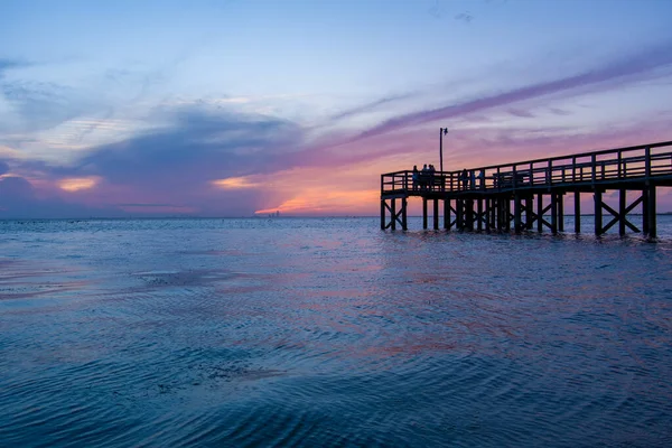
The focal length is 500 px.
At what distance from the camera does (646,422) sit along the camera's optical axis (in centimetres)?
391

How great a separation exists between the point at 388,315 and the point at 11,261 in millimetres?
17623

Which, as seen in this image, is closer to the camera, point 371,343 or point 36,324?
point 371,343

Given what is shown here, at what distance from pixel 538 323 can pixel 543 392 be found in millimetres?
2968

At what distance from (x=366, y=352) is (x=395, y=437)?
2.31 metres

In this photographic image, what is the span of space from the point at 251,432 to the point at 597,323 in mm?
5581

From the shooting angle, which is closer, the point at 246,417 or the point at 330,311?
the point at 246,417

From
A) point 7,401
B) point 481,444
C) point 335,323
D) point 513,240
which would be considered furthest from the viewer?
point 513,240

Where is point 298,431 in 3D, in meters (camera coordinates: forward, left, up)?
(3.94, 0.29, -1.63)

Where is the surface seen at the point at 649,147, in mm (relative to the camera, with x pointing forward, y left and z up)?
(24156, -15068, 3693)

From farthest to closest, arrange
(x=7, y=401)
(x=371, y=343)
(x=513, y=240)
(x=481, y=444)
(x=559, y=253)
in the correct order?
(x=513, y=240)
(x=559, y=253)
(x=371, y=343)
(x=7, y=401)
(x=481, y=444)

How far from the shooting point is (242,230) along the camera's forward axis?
198 ft

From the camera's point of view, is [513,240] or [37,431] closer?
[37,431]

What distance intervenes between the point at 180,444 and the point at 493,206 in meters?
40.3

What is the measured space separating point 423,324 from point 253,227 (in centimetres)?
6543

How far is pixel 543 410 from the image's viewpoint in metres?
4.20

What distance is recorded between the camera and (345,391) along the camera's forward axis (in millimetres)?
4754

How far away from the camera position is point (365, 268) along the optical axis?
15617 millimetres

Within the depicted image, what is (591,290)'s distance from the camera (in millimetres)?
10219

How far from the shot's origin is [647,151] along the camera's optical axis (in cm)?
2433

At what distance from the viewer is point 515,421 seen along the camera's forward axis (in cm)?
401

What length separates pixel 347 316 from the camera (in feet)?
27.1

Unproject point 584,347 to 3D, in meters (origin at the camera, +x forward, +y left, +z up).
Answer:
(6.02, -2.97, -1.48)
